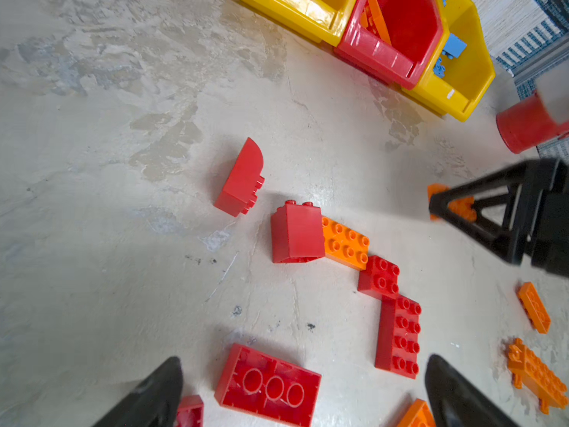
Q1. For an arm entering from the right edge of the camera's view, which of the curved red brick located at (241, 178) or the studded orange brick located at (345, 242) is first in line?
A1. The studded orange brick.

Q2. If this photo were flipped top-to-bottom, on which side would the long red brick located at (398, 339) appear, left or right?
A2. Right.

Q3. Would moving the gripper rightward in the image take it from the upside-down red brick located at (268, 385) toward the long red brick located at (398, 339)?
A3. Yes.

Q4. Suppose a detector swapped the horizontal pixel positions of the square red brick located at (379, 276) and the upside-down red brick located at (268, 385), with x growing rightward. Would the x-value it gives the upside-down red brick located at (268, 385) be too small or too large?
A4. Too large.

